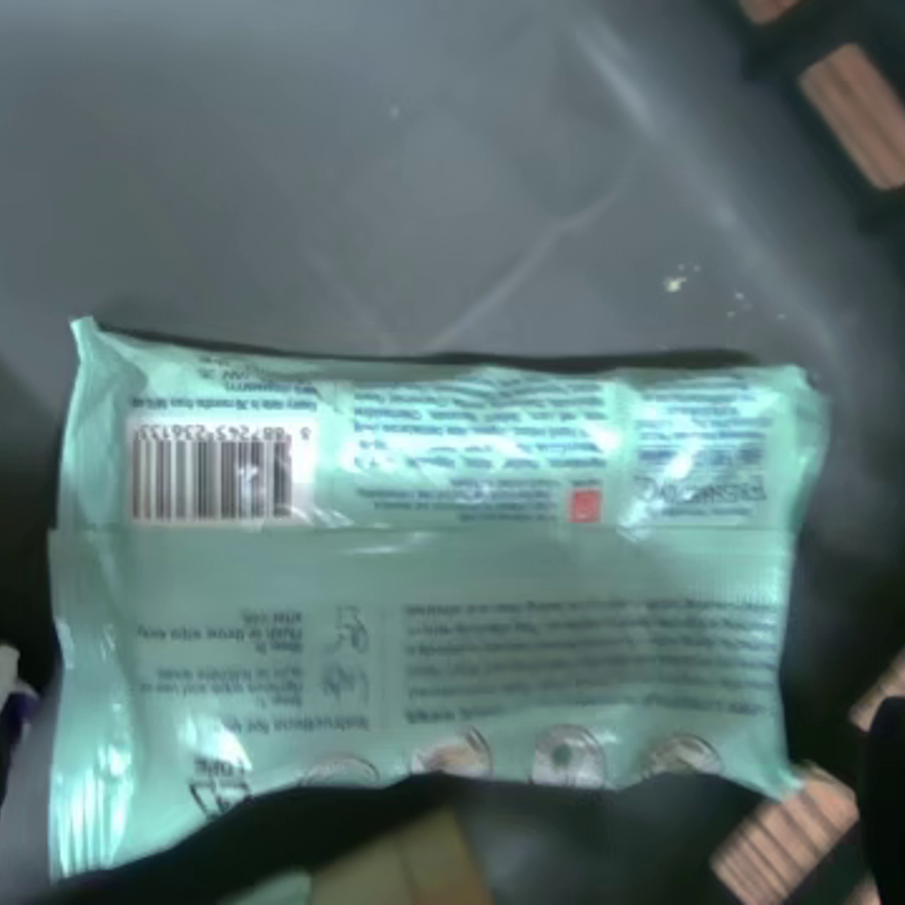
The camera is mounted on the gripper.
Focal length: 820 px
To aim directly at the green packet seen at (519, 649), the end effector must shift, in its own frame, down.
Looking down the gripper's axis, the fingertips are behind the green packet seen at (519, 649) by 4.9 cm.
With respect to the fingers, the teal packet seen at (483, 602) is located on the right.
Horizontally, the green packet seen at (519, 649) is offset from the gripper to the right.
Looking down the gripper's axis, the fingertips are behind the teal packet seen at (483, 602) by 5.2 cm.
